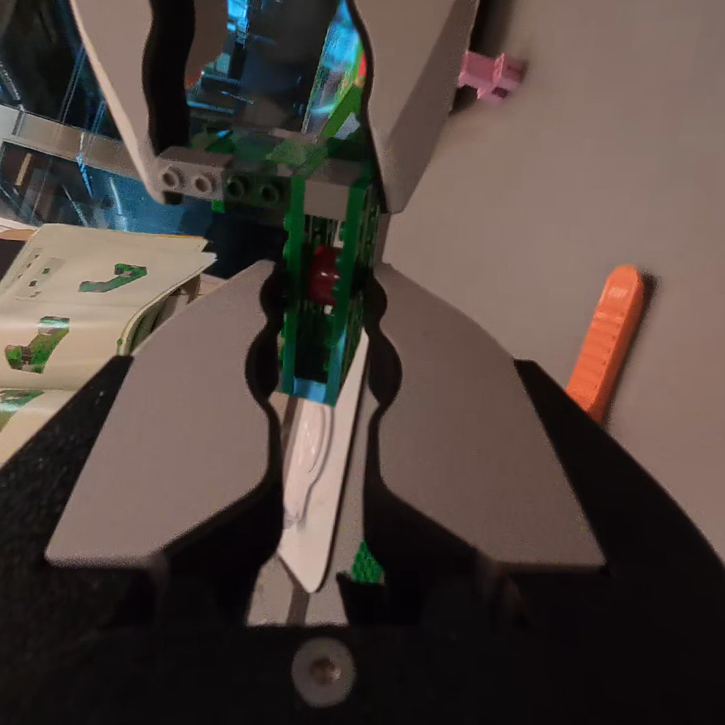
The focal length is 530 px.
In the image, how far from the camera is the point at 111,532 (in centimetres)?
6.6

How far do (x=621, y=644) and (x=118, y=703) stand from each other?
5.0 cm

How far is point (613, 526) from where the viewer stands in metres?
0.073

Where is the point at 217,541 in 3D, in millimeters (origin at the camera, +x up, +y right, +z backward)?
(-22, -19, -69)

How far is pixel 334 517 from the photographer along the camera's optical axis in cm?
41.8

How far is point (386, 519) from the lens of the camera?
7.4 cm

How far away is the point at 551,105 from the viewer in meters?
0.266

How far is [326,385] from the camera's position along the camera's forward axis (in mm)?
144

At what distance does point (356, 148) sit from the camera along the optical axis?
12.7 centimetres

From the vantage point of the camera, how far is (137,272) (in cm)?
46.4

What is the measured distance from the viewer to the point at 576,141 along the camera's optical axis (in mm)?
240

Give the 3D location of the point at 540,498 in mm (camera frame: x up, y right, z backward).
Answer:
(-17, 23, -75)

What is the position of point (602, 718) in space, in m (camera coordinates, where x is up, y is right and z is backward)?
(-0.031, 0.021, -0.053)
